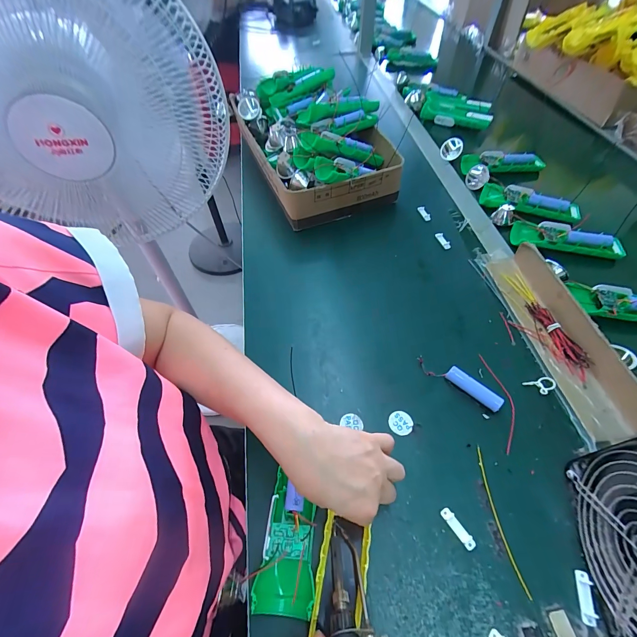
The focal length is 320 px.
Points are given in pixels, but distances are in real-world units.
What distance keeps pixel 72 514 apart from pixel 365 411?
0.282 m

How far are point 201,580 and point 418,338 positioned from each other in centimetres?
34.4

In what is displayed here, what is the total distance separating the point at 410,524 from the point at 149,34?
721 mm

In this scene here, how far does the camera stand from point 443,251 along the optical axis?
54.2 centimetres

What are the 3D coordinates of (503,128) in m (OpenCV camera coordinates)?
(0.622, -0.636, 1.073)

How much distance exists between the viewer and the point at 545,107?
0.973m

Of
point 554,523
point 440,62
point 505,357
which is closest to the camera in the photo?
point 554,523

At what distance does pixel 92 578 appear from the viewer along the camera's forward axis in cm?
16.3

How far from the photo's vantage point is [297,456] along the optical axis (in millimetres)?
256

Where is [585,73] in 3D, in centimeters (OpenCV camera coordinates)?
(71.3, -65.4, 85.4)

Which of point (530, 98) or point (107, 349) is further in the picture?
point (530, 98)

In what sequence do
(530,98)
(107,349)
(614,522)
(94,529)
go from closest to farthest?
1. (94,529)
2. (107,349)
3. (614,522)
4. (530,98)

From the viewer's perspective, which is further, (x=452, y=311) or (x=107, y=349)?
(x=452, y=311)

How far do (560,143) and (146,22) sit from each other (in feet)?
3.722

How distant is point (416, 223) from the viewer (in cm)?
59.7

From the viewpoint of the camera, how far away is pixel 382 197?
1.929 ft

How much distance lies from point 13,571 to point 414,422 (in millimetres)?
339

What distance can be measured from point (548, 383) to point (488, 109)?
30.58 inches

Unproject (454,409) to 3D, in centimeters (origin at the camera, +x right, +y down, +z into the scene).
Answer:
(16.2, 10.9, 38.1)

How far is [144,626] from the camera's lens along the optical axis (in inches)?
7.15

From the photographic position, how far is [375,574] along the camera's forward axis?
0.292m

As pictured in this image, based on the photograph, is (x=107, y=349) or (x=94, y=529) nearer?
(x=94, y=529)

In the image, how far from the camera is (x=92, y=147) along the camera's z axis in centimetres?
41.6
